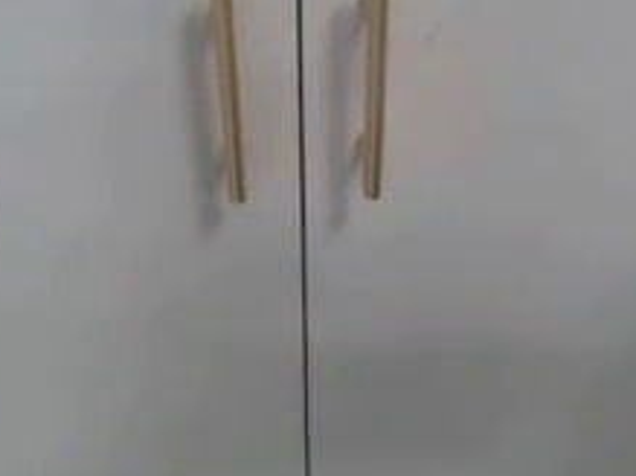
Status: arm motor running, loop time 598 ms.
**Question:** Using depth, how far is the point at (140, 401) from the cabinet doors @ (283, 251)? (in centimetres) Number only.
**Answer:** 18.4

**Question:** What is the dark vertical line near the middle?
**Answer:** It is the narrow gap between two panels.

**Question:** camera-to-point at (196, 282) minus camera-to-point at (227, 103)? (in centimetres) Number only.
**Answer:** 12.8

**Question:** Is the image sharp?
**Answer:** No, the image looks soft and slightly blurry.

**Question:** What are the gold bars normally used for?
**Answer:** Pulling doors open

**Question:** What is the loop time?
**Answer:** 598 ms

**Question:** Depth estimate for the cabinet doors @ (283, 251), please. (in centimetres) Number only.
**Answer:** 62.8

